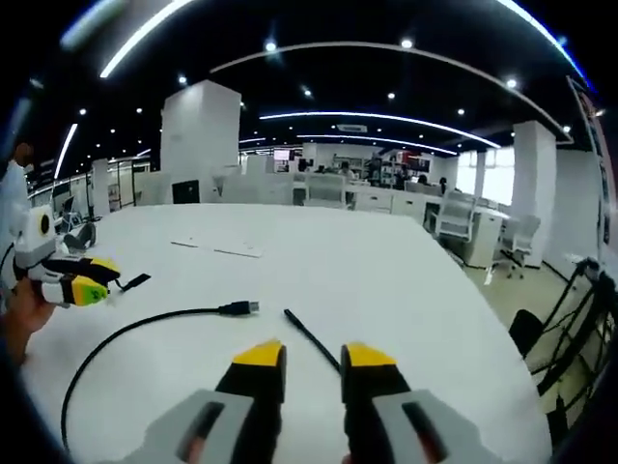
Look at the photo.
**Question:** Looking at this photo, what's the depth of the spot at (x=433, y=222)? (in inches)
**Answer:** 85.7 inches.

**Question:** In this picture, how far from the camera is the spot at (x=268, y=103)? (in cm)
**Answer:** 422.8 centimetres.

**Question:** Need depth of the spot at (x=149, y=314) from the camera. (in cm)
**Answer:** 21.6 centimetres.

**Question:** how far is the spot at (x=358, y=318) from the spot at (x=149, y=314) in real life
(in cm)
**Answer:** 30.2 centimetres.

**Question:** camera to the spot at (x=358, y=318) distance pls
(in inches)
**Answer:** 9.9 inches.

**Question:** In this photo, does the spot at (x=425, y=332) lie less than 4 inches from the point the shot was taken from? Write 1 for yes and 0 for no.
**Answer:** 0

